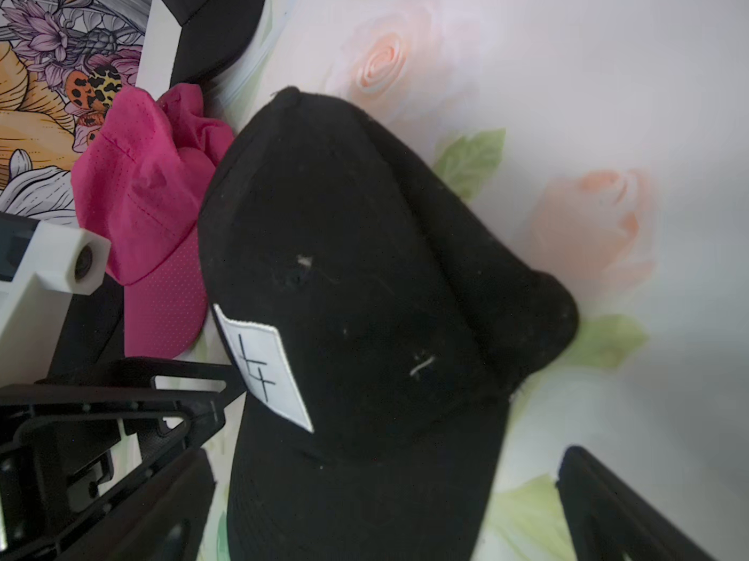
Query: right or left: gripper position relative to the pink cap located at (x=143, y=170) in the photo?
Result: Right
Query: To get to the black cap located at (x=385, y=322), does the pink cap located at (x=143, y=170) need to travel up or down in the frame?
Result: Down
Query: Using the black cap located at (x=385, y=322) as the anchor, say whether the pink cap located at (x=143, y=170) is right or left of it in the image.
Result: Left
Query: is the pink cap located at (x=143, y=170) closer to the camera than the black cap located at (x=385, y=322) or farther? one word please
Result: Farther
